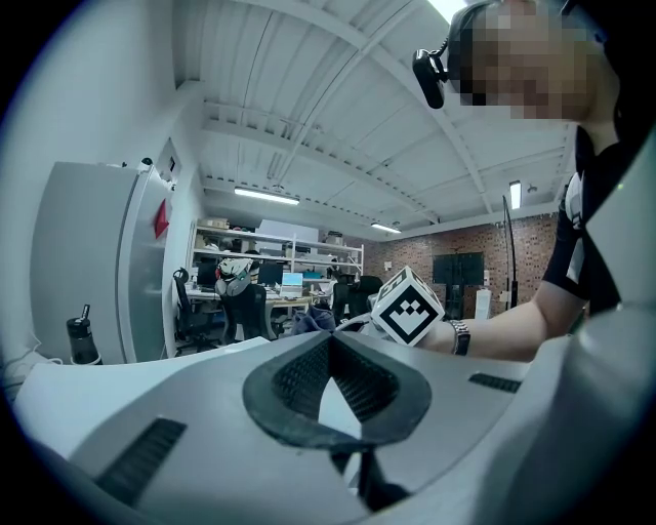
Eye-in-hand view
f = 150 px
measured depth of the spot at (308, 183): 292.8 cm.
